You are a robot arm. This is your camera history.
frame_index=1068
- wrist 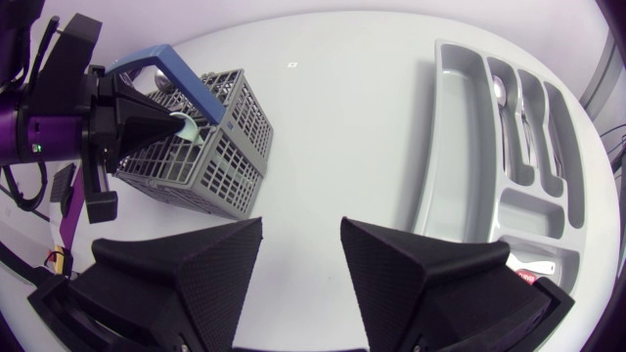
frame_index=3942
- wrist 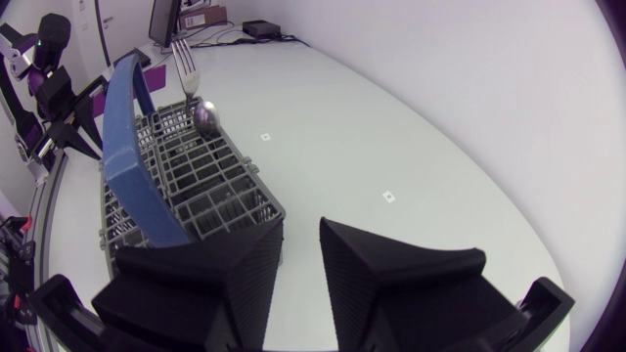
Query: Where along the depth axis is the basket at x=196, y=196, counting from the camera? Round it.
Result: 15 centimeters.
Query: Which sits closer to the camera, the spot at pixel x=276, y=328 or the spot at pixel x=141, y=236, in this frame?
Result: The spot at pixel x=141, y=236.
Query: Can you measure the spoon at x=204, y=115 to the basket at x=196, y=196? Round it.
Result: 8 centimeters.
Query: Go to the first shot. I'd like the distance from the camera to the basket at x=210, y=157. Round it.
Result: 19 centimeters.
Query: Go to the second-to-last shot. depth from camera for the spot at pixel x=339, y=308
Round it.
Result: 19 centimeters.
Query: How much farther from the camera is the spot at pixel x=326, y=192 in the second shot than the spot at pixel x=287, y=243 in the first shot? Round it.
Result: 8 centimeters.
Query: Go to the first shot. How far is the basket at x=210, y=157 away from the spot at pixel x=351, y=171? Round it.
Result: 16 centimeters.
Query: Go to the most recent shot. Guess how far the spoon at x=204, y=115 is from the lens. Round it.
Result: 19 centimeters.
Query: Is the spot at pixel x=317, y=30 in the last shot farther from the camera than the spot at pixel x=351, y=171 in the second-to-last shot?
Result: Yes.
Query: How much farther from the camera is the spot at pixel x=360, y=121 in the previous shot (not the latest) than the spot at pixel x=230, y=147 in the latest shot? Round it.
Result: 10 centimeters.
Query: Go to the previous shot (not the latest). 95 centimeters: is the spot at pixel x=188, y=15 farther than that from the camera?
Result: No.
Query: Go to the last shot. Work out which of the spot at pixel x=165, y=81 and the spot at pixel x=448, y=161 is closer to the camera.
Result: The spot at pixel x=448, y=161.
